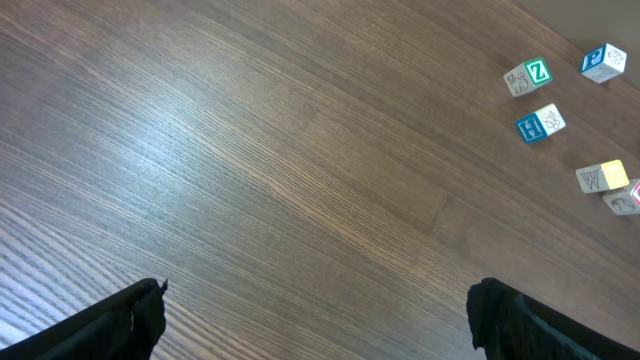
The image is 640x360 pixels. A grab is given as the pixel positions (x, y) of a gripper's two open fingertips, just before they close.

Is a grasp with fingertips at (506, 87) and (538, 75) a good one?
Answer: Yes

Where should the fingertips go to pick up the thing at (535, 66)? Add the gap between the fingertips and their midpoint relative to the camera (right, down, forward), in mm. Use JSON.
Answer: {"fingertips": [[502, 61], [543, 97]], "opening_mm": 66, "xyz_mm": [244, -123, 390]}

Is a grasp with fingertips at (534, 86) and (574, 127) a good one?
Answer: No

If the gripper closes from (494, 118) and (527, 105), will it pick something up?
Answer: No

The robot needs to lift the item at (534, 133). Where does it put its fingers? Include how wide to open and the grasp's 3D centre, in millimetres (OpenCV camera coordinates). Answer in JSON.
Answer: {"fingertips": [[522, 107], [545, 145]], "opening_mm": 51, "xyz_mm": [250, -64, 379]}

